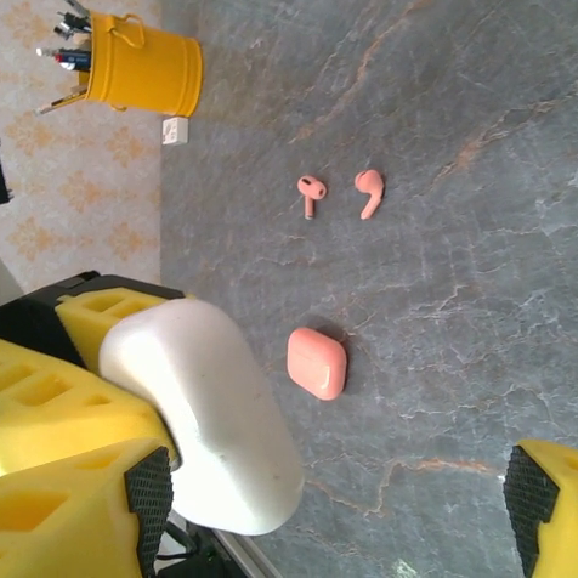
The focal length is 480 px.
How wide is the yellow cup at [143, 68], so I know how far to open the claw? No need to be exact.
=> About 116mm
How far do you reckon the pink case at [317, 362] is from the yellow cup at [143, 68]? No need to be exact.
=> About 384mm
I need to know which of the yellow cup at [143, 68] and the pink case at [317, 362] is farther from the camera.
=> The yellow cup
